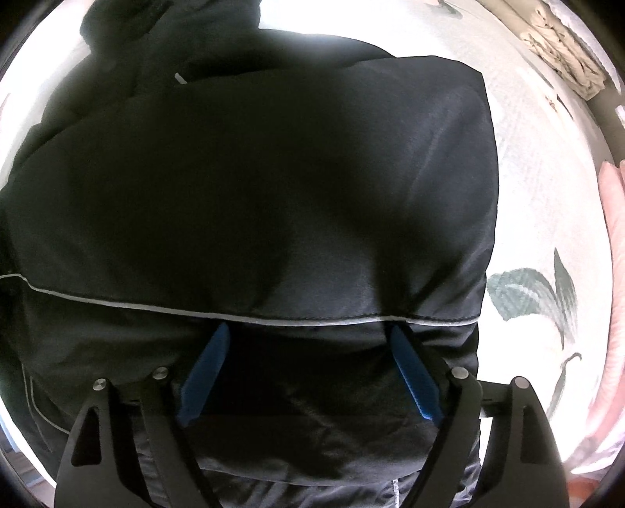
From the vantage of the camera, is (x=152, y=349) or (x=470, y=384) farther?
(x=152, y=349)

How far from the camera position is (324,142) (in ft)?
0.32

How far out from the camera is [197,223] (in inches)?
3.89

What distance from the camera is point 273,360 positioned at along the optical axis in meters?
0.11

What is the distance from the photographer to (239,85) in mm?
94

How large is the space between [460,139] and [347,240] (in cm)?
8.6

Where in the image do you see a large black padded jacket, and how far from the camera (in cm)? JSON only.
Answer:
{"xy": [254, 188], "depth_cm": 9.8}

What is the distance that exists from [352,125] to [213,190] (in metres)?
0.07

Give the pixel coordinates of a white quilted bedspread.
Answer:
[538, 202]

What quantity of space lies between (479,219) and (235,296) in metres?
0.12

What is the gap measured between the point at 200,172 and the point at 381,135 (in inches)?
3.35

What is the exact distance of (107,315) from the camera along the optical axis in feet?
0.33

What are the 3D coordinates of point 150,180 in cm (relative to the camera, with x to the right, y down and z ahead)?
(-8.0, -4.1, 9.7)

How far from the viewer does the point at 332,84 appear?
94 mm

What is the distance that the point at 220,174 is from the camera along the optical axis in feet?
0.32

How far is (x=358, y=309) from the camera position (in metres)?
0.10

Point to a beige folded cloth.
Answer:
(566,54)

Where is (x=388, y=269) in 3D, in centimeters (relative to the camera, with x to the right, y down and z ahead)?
(3.5, 0.4, 10.2)

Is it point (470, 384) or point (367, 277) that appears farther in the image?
point (367, 277)
